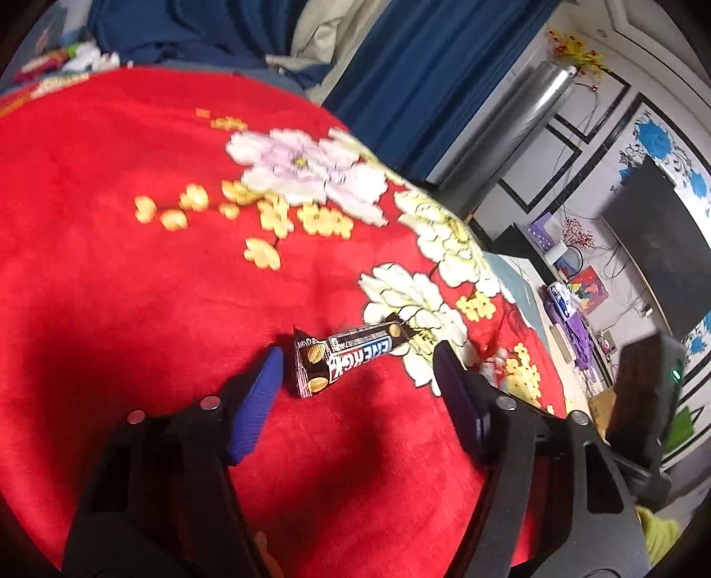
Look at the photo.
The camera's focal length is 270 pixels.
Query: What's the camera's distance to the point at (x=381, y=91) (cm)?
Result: 142.5 cm
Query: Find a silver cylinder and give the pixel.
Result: (x=511, y=129)
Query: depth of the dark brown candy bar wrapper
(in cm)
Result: 12.6 cm
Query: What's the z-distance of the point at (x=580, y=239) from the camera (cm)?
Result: 155.2 cm
